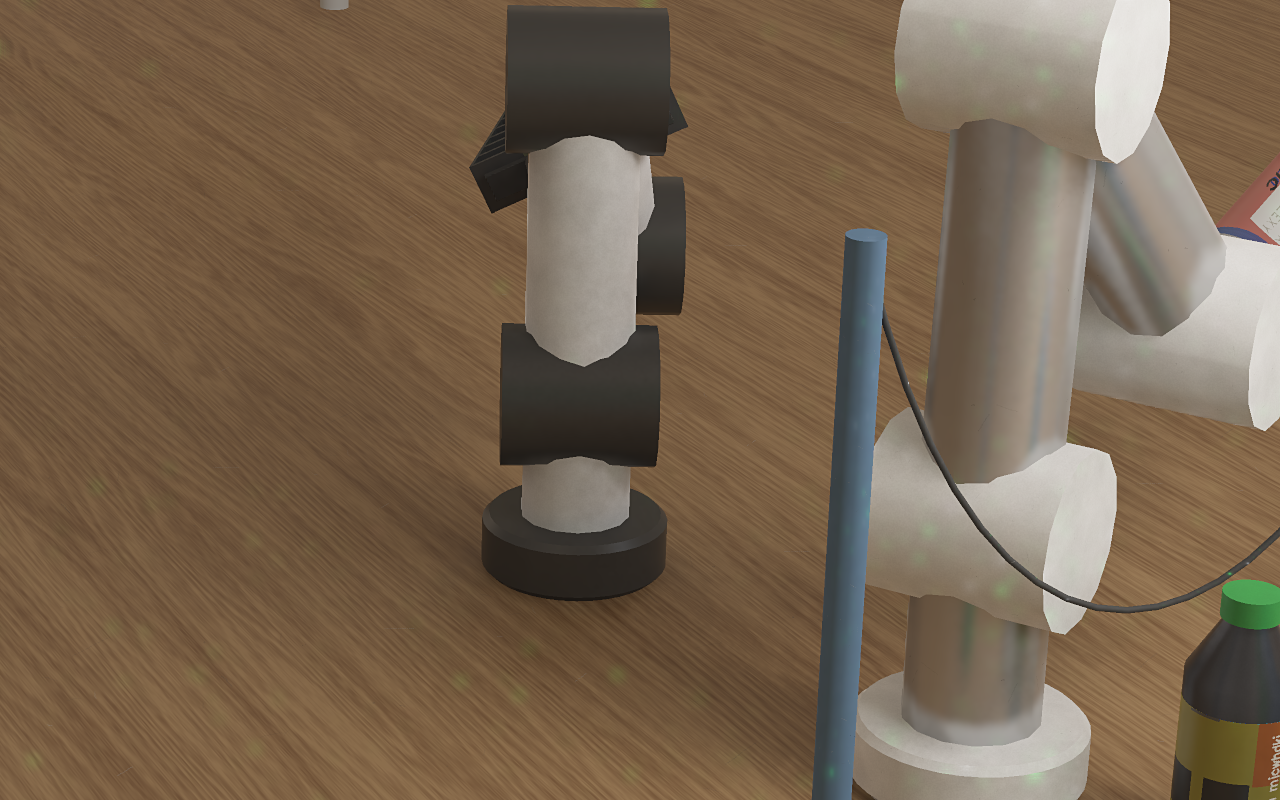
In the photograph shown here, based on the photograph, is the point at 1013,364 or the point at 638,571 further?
the point at 638,571

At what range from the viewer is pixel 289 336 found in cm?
227.1

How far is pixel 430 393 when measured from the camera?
85.60 inches

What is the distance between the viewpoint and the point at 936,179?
2683mm

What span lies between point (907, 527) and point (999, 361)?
3.88 inches

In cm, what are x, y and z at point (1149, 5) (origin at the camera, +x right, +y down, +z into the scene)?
(24.3, -18.8, 153.0)

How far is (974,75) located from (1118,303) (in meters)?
0.171

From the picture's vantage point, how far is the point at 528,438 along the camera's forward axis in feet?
6.038

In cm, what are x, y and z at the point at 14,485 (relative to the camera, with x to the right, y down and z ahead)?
(-39.0, 5.3, 200.0)

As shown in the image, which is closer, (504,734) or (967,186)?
(967,186)

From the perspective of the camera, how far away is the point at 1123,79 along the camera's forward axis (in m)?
1.520

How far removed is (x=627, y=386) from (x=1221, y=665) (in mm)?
423

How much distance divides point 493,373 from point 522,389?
386mm

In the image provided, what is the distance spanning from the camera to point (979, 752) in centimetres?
162.6

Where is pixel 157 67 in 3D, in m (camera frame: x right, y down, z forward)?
(-0.441, -0.304, 2.930)

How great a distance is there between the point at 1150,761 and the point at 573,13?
0.523 metres

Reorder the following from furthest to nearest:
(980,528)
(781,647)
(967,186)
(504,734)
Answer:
(781,647) > (504,734) > (967,186) > (980,528)

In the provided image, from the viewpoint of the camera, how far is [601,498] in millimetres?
1867

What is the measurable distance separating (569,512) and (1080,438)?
0.432 meters

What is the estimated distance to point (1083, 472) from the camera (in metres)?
1.586

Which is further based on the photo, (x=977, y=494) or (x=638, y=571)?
(x=638, y=571)

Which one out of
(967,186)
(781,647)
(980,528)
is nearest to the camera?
(980,528)

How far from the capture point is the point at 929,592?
1.615 metres
